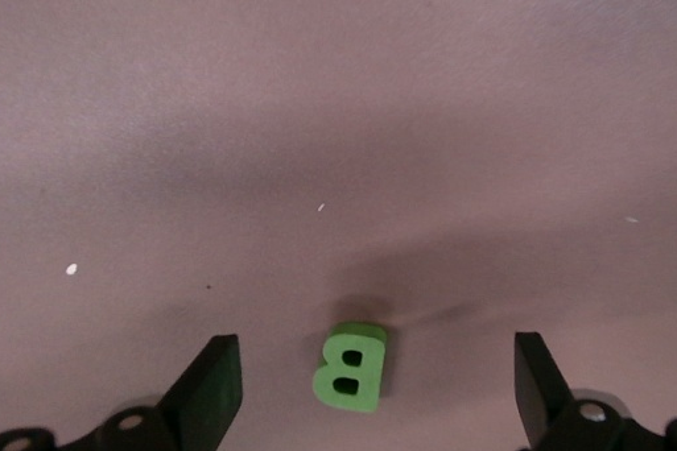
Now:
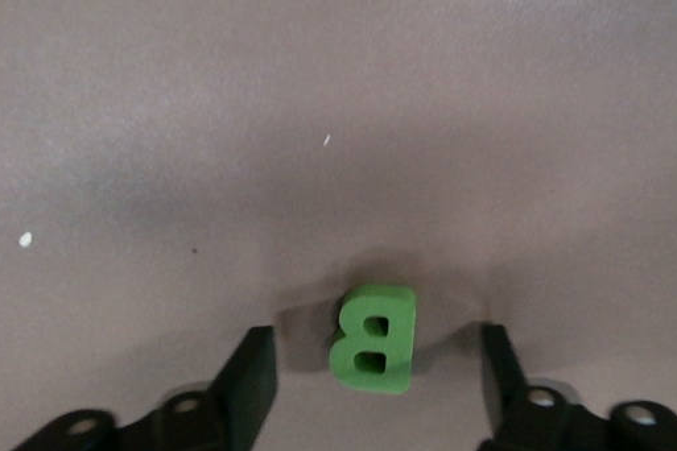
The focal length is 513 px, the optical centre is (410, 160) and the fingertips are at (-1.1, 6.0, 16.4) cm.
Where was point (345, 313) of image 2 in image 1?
[327, 345]
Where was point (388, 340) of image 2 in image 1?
[361, 370]
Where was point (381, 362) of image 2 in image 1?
[355, 386]
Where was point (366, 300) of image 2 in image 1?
[345, 336]
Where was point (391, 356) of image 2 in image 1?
[363, 382]
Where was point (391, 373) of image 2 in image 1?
[362, 396]
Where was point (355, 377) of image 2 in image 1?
[334, 396]
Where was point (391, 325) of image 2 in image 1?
[364, 358]
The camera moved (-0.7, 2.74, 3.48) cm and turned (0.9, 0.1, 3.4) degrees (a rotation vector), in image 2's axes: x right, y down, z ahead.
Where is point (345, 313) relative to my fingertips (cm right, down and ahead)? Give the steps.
In image 1: (327, 345)
Lens distortion: small
With the camera's turn undone = (327, 345) rotated by (-0.9, -0.1, -3.4) degrees = (337, 359)
Parallax in y = 359 - 313 = 46 px
Pixels from centre = 359 - 160 = 199 px
Depth = (focal length * move down - pixels from centre * move ahead) / parallax = (513 * 2.74 - 199 * 3.48) / 46 = (1405.62 - 692.52) / 46 = 713.1 / 46 = 15.5 cm
Right of the camera = (x - centre x) * depth / focal length = (345 - 410) * 15.5 / 513 = -2.0 cm
Down from the camera = (y - centre y) * depth / focal length = (313 - 160) * 15.5 / 513 = 4.6 cm
From the fingertips = (right, down, depth) - fingertips = (-2.0, 4.6, 15.5) - (-1.1, 6.0, 16.4) = (-0.9, -1.4, -0.9) cm
Between the fingers? maybe
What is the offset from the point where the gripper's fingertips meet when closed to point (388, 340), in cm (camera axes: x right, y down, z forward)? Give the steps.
In image 1: (361, 370)
Lens distortion: small
With the camera's turn undone = (361, 370) rotated by (-0.9, -0.1, -3.4) degrees = (373, 382)
Parallax in y = 382 - 340 = 42 px
Pixels from centre = 382 - 160 = 222 px
Depth = (focal length * move down - pixels from centre * move ahead) / parallax = (513 * 2.74 - 222 * 3.48) / 42 = (1405.62 - 772.56) / 42 = 633.06 / 42 = 15.1 cm
Right of the camera = (x - centre x) * depth / focal length = (388 - 410) * 15.1 / 513 = -0.6 cm
Down from the camera = (y - centre y) * depth / focal length = (340 - 160) * 15.1 / 513 = 5.3 cm
From the fingertips = (right, down, depth) - fingertips = (-0.6, 5.3, 15.1) - (-1.1, 6.0, 16.4) = (0.5, -0.7, -1.3) cm
Between the fingers? yes
